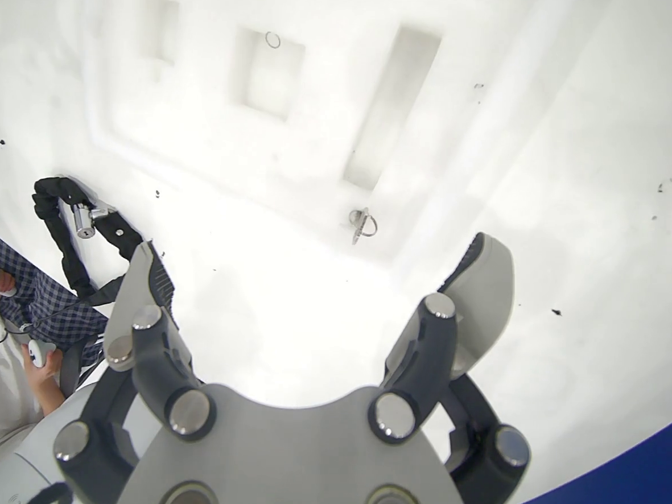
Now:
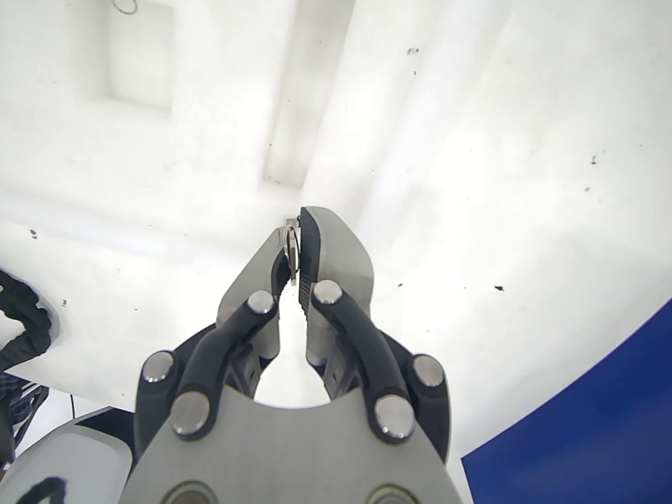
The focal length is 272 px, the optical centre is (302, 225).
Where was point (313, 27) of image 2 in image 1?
[402, 64]
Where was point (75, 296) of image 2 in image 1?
[172, 249]
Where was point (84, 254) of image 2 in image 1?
[192, 219]
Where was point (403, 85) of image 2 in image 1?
[469, 112]
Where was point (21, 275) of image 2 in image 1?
[137, 225]
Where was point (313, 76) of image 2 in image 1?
[397, 100]
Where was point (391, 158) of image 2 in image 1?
[452, 171]
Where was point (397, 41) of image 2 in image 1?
[467, 78]
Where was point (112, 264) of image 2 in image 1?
[211, 231]
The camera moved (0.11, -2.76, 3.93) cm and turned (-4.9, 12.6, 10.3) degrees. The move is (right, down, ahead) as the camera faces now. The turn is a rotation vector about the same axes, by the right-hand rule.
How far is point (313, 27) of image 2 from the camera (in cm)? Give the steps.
Same point in image 1: (402, 64)
Lens distortion: too large to triangulate
Estimated depth: about 11.8 cm
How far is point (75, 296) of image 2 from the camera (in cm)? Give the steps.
Same point in image 1: (172, 249)
Lens distortion: too large to triangulate
Estimated depth: about 25.4 cm
